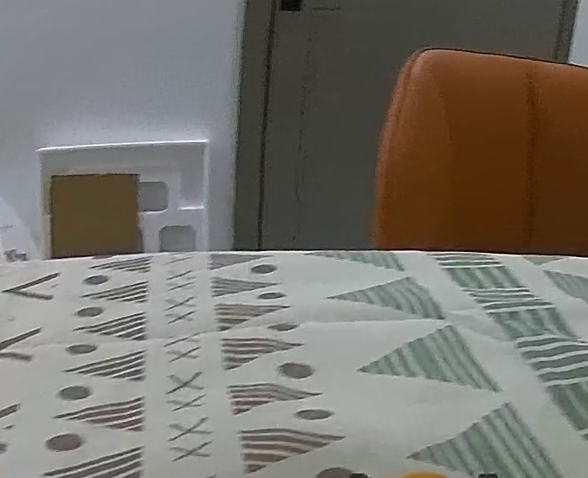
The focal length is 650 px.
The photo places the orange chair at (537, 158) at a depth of 79 centimetres.
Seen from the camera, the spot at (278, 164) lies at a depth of 172 centimetres.
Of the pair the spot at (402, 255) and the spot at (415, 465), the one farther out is the spot at (402, 255).
